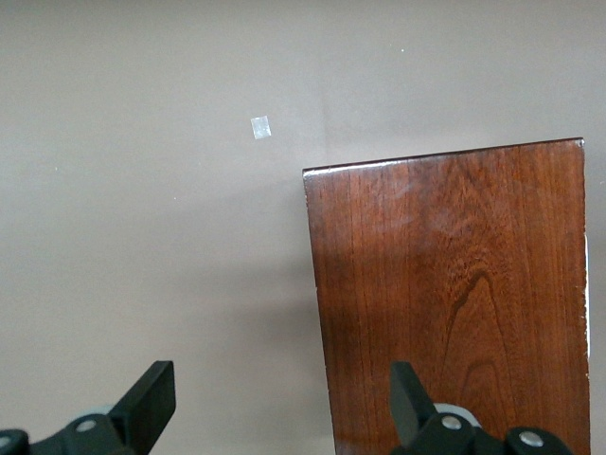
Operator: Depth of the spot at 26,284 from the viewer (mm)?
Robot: 557
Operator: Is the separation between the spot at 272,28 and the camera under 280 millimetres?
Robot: Nope.
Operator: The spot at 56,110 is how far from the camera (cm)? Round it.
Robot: 52
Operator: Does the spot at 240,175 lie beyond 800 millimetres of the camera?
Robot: Nope.
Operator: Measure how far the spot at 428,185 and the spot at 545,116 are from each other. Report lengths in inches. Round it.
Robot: 13
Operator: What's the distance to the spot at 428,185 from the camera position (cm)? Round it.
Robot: 33
